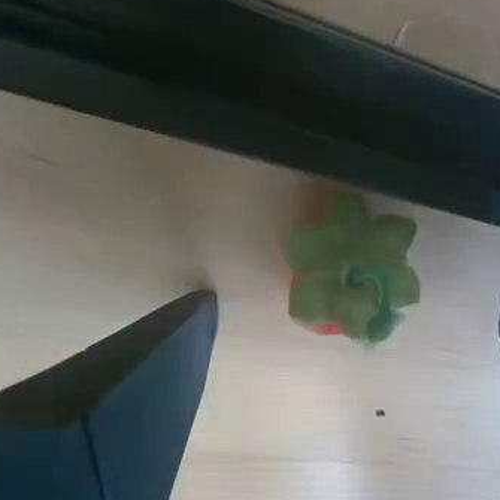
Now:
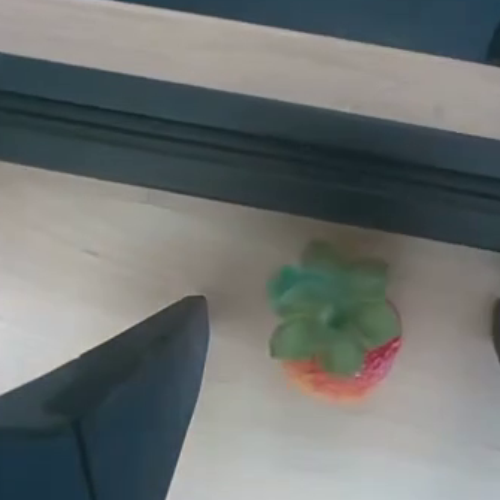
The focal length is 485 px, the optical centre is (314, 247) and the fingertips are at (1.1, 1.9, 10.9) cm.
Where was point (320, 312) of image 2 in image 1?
[341, 270]
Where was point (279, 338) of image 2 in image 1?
[299, 294]
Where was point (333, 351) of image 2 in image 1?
[353, 313]
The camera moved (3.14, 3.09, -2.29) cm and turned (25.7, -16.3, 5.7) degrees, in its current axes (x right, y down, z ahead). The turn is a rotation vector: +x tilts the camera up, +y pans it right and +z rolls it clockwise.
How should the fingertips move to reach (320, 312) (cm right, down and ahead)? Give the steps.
In image 1: (341, 270)
Lens distortion: small
With the camera's turn undone = (341, 270) rotated by (-25.7, 16.3, -5.7) degrees = (518, 509)
Parallax in x = 518 − 320 = 198 px
Pixels from centre = 518 − 314 = 204 px
Depth = (focal length × move right − pixels from centre × move ahead) / parallax = (485 × 3.14 − 204 × (-2.29)) / 198 = (1522.9 − (-467.16)) / 198 = 1990.06 / 198 = 10.1 cm
Right of the camera = (x − centre x) × depth / focal length = (320 − 314) × 10.1 / 485 = 0.1 cm
Down from the camera = (y − centre y) × depth / focal length = (312 − 247) × 10.1 / 485 = 1.4 cm
From the fingertips = (right, down, depth) − fingertips = (0.1, 1.4, 10.1) − (1.1, 1.9, 10.9) = (-1.0, -0.5, -0.8) cm
Would closing now pinch that exact spot? yes
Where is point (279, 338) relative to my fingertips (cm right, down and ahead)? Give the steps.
In image 1: (299, 294)
Lens distortion: small
With the camera's turn undone = (299, 294) rotated by (-25.7, 16.3, -5.7) degrees = (470, 543)
Parallax in y = 543 − 338 = 205 px
Pixels from centre = 543 − 247 = 296 px
Depth = (focal length × move down − pixels from centre × move ahead) / parallax = (485 × 3.09 − 296 × (-2.29)) / 205 = (1498.65 − (-677.84)) / 205 = 2176.49 / 205 = 10.6 cm
Right of the camera = (x − centre x) × depth / focal length = (279 − 314) × 10.6 / 485 = -0.8 cm
Down from the camera = (y − centre y) × depth / focal length = (338 − 247) × 10.6 / 485 = 2.0 cm
From the fingertips = (right, down, depth) − fingertips = (-0.8, 2.0, 10.6) − (1.1, 1.9, 10.9) = (-1.9, 0.1, -0.3) cm
Would closing now pinch that exact spot? yes
